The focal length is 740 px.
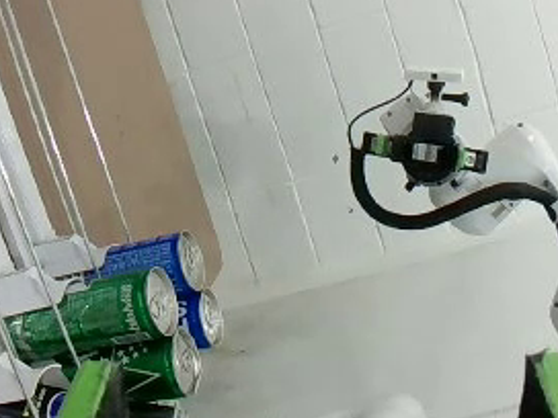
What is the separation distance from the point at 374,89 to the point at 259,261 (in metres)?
0.603

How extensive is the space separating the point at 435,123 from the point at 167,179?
0.368 meters

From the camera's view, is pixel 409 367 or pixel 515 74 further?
pixel 409 367

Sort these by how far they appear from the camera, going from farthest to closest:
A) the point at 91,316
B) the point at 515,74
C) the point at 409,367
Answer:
the point at 409,367 → the point at 515,74 → the point at 91,316

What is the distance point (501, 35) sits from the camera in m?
1.875

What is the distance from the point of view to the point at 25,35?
71.3 centimetres

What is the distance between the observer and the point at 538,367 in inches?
5.25

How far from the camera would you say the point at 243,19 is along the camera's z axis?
1.961 metres

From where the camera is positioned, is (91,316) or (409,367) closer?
(91,316)

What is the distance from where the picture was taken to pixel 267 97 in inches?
79.42

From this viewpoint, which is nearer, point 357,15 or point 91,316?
point 91,316

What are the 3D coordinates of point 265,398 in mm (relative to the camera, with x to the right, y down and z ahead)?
(-36, 572, 2182)

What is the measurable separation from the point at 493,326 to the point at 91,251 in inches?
63.18

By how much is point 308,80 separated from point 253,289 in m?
0.645

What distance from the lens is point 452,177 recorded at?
0.950 metres

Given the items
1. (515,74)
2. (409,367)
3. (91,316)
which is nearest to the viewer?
(91,316)

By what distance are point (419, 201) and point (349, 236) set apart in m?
0.223

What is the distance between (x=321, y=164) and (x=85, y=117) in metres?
1.296

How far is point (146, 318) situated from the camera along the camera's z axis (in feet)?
1.688

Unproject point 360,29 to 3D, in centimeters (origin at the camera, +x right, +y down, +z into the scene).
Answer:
(21.9, -47.5, 192.4)

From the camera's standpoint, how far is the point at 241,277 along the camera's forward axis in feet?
7.187

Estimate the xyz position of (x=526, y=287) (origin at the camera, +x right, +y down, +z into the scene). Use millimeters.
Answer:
(686, 222, 1974)

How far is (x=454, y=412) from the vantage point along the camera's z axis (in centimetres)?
205.5
